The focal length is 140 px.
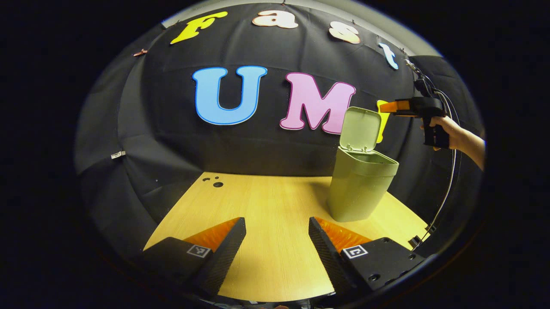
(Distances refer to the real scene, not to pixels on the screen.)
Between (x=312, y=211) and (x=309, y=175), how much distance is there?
0.302 metres

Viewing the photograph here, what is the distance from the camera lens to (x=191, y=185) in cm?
62.1

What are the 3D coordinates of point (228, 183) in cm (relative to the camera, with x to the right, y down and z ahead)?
(-24.6, 14.8, 66.6)

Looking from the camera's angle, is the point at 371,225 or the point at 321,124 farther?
the point at 321,124

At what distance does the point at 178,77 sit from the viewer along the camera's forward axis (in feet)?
1.333

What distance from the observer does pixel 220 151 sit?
0.643 metres

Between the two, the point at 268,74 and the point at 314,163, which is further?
the point at 314,163

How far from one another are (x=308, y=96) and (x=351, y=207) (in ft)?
1.812

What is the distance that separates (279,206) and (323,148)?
40.1 cm

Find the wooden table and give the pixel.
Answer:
(266, 201)

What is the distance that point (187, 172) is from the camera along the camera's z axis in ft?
2.197

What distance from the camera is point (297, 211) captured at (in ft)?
1.655

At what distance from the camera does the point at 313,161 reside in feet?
2.379

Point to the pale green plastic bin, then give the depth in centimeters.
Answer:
(361, 189), 38.5 centimeters

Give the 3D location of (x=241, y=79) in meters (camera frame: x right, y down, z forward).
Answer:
(-0.148, -0.379, 0.475)

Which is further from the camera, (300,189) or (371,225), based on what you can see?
(300,189)

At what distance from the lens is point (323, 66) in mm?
482

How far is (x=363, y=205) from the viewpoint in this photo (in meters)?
0.410

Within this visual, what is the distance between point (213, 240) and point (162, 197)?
72.2 centimetres
